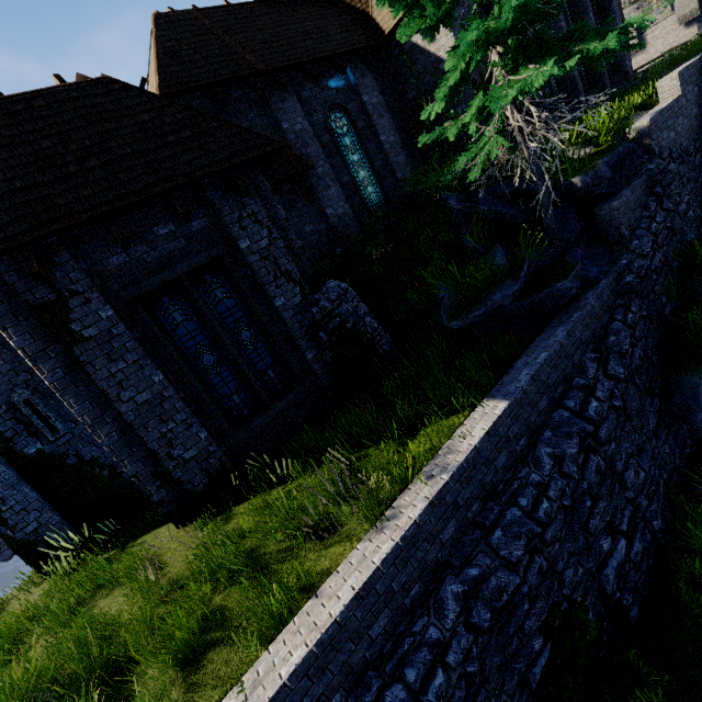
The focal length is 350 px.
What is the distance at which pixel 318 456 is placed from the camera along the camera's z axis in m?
6.99

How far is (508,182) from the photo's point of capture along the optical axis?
336 inches

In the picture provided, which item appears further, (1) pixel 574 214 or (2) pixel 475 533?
(1) pixel 574 214

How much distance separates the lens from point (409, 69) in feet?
43.2

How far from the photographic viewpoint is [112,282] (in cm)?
674

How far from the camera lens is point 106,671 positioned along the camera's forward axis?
16.1ft

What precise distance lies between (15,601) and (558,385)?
1298cm

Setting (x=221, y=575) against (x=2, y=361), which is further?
(x=2, y=361)

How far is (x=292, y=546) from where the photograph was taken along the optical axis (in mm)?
5461

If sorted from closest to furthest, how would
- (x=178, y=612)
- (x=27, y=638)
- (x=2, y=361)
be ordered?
1. (x=178, y=612)
2. (x=27, y=638)
3. (x=2, y=361)

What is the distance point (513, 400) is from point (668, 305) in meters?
5.88

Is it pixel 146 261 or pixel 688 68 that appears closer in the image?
pixel 146 261

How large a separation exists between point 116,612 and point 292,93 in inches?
568

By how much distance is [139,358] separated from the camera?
6797mm

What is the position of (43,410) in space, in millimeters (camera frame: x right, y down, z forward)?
(-7375, 1433, 8414)

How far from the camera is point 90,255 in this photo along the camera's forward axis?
6.56 meters

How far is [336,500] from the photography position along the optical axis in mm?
5742

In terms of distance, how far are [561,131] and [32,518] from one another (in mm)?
17924

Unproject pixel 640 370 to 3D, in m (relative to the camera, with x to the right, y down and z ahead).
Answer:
(6.23, 0.41, 7.56)

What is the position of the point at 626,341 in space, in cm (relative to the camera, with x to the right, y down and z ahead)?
(590, -20, 750)

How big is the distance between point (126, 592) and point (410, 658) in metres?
5.27

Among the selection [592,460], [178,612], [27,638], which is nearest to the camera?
[178,612]

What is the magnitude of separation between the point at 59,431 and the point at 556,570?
10.8 metres
